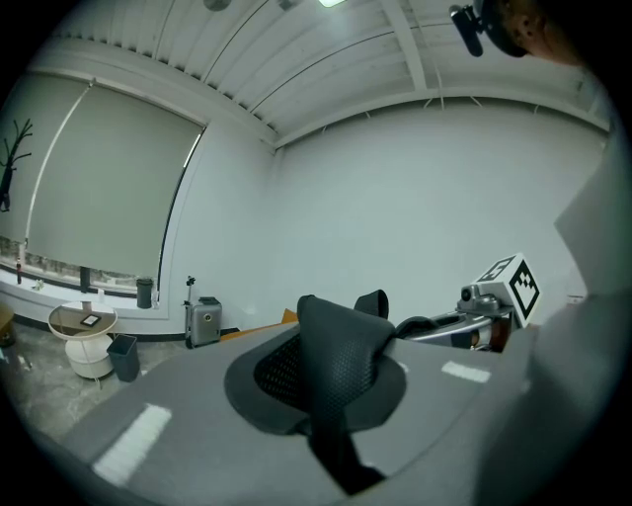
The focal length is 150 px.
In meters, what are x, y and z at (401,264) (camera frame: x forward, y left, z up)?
(0.948, -0.601, -0.091)

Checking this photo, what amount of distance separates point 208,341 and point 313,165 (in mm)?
2270

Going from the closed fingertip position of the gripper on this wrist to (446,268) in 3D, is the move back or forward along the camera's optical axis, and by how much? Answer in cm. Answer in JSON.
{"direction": "forward", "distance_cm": 66.0}

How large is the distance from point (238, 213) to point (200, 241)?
0.568 meters

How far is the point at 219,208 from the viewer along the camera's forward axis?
1547mm

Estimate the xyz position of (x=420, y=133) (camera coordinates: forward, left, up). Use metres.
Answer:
(0.929, -0.913, 1.018)

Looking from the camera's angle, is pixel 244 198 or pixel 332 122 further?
pixel 244 198

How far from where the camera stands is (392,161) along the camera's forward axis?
1063 millimetres

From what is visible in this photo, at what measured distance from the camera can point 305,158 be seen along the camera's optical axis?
1.671 m

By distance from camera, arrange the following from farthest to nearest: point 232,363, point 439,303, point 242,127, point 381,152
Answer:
point 242,127
point 381,152
point 439,303
point 232,363

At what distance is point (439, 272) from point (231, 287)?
212.0 cm

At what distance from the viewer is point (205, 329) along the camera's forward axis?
1236 mm

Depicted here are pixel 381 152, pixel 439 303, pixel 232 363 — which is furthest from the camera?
pixel 381 152

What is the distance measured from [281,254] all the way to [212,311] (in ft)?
3.164

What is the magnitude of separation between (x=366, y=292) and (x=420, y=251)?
476mm

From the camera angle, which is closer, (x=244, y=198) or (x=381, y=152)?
(x=381, y=152)

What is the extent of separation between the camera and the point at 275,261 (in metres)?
1.691

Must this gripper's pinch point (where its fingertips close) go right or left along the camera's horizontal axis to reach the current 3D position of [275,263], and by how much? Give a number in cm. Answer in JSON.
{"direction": "left", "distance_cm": 46.7}

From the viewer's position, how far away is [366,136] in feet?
4.021

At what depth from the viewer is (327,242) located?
4.339 feet

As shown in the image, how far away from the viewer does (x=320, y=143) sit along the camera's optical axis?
1.570 metres

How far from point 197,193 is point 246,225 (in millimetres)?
716

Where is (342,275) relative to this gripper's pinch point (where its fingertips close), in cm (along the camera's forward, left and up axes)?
(108.6, -21.6, -14.3)

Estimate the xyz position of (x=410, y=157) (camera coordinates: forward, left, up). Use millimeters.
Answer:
(976, -779, 765)

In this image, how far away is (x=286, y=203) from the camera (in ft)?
5.669

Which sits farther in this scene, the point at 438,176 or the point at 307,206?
the point at 307,206

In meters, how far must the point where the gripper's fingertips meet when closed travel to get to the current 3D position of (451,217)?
1.164
